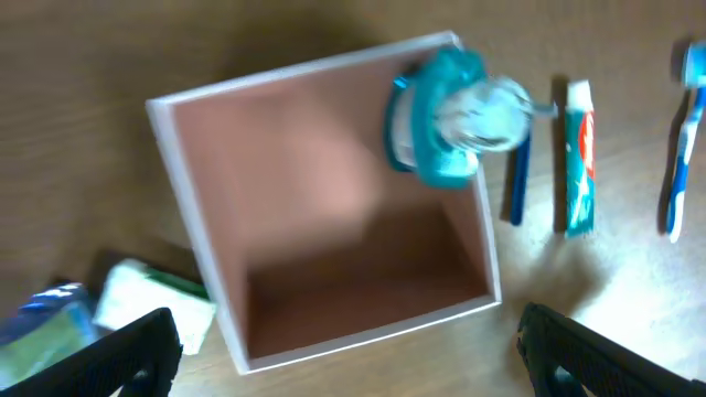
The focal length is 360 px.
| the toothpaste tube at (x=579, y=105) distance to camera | 32 centimetres |
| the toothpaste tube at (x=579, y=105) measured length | 14 centimetres |
